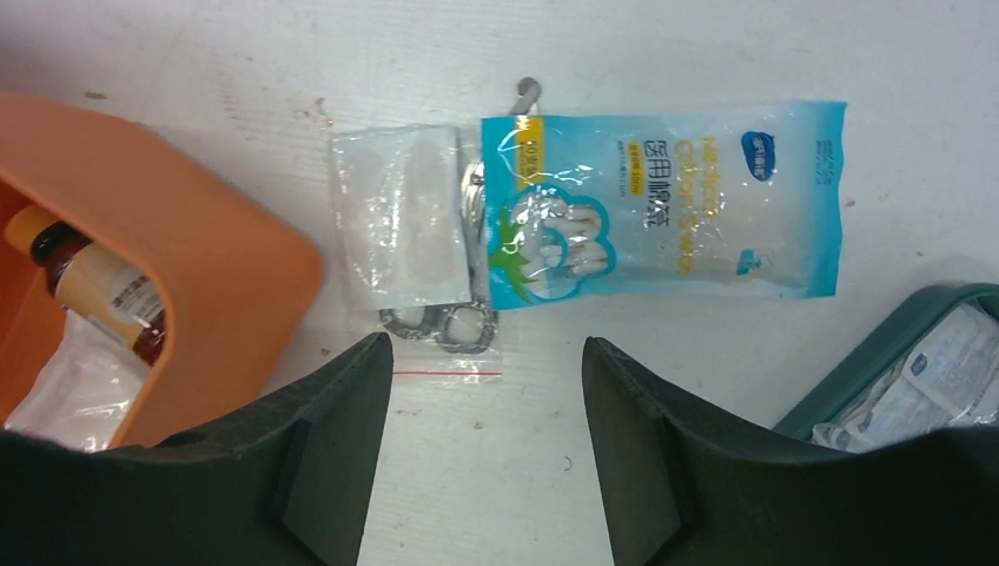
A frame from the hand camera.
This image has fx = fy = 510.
Operator: If x runs from the photo's left edge rightward, is the brown bottle located at x=98, y=285's x minus the packet located at x=674, y=201's x negative?
Options: no | yes
Robot: yes
Operator: Which would be the incorrect pick if the instruction was 'take the one on the right in this view', the brown bottle located at x=98, y=285 or the packet located at x=674, y=201?
Options: the packet | the brown bottle
Robot: the brown bottle
